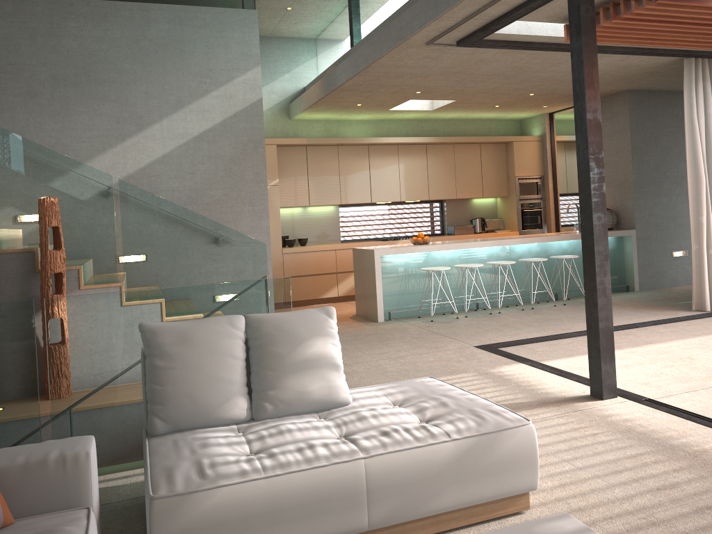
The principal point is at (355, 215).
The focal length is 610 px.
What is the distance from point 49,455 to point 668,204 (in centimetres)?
920

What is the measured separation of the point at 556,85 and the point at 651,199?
2.37 m

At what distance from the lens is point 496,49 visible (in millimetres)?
6317

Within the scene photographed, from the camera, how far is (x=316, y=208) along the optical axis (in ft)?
33.2

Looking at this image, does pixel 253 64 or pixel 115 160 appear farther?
pixel 253 64

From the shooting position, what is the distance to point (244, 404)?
9.37ft

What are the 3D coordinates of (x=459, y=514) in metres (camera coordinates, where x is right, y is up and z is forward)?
(0.43, -1.23, 2.53)

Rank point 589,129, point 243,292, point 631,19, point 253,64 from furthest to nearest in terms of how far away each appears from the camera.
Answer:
point 253,64 → point 631,19 → point 589,129 → point 243,292

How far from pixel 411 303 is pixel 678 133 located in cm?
499

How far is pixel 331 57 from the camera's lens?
9473 mm

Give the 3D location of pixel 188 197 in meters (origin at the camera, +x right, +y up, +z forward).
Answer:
(-1.87, 0.20, 6.84)

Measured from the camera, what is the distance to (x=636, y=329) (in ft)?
21.0

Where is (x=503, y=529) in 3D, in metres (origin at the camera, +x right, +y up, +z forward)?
(0.49, -1.04, 2.04)

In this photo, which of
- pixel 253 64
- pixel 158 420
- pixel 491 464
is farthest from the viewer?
pixel 253 64

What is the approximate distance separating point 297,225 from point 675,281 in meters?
5.85

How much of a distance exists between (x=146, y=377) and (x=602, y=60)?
6.26 metres

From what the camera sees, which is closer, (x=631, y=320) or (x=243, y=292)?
(x=243, y=292)

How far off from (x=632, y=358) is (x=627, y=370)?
408 millimetres

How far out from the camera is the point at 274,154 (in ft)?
30.4

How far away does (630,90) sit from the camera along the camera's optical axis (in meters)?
9.01

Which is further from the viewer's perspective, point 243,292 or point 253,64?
point 253,64

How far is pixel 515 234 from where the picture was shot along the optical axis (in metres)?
10.7

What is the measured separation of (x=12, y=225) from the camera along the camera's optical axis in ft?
16.6
